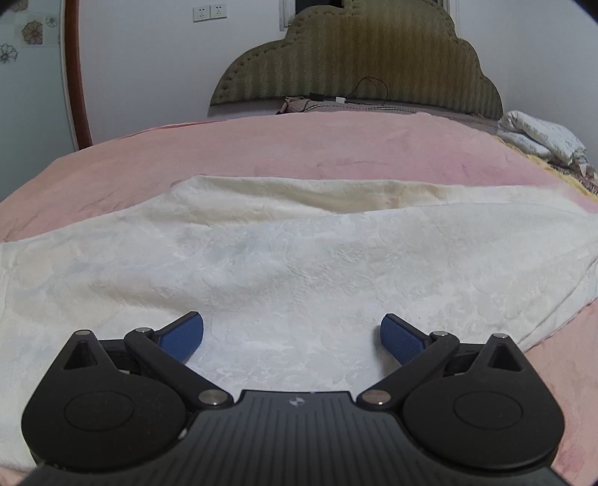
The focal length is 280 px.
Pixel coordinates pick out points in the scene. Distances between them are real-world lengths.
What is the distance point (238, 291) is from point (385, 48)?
1678 millimetres

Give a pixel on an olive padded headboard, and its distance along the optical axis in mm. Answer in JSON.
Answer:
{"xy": [355, 63], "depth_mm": 1267}

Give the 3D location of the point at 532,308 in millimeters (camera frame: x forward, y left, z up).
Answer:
(145, -171, -40)

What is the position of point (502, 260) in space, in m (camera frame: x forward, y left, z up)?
(0.187, -0.173, -0.007)

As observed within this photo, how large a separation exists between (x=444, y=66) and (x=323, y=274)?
1871 mm

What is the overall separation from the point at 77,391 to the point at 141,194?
30.2 cm

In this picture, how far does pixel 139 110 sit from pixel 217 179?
1530 mm

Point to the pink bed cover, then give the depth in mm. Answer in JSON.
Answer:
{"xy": [299, 150], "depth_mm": 423}

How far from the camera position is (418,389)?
0.061m

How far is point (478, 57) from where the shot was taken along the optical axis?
1.278m

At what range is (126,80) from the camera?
3.839 feet

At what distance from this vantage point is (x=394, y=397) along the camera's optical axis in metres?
0.060

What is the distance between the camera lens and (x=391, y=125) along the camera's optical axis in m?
0.594

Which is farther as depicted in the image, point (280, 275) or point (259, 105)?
point (259, 105)

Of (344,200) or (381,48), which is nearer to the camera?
(344,200)

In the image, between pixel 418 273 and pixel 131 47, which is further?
pixel 131 47

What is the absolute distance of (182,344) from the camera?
0.117 m

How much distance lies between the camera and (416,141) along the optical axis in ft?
1.641

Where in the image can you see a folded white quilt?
[542,138]

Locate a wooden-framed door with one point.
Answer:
(74,74)

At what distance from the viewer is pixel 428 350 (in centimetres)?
8.4
